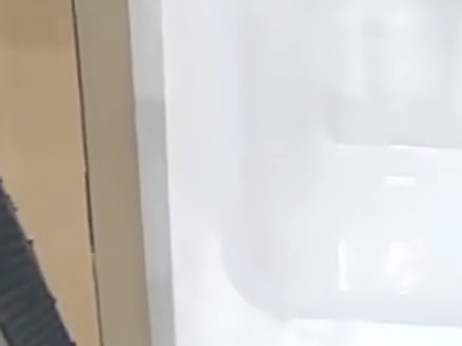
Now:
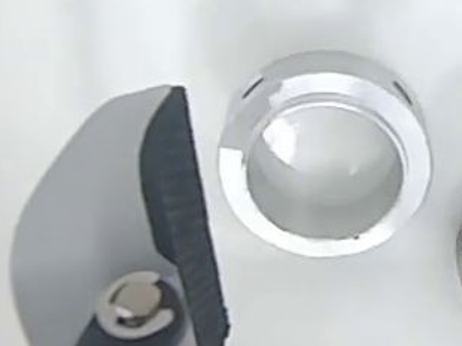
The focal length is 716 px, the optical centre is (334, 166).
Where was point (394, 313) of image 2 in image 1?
out of view
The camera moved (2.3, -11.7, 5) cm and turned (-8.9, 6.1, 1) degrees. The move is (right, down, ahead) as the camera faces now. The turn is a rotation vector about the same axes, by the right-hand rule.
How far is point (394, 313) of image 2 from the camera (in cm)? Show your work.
Match in image 1: out of view, so can't triangulate
Depth by eye: about 20.4 cm
